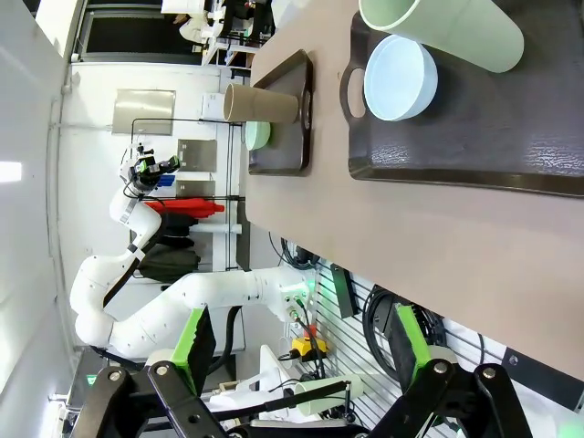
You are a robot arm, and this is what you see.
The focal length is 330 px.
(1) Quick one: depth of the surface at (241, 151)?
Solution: roughly 173.7 in
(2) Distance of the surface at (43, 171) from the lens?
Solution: roughly 121.6 in
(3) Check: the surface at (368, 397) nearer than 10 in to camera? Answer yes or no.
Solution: no
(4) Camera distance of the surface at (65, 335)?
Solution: roughly 144.4 in
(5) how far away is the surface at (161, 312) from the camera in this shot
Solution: roughly 34.4 in
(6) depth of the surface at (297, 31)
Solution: roughly 28.8 in
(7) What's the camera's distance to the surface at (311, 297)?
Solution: roughly 39.0 in
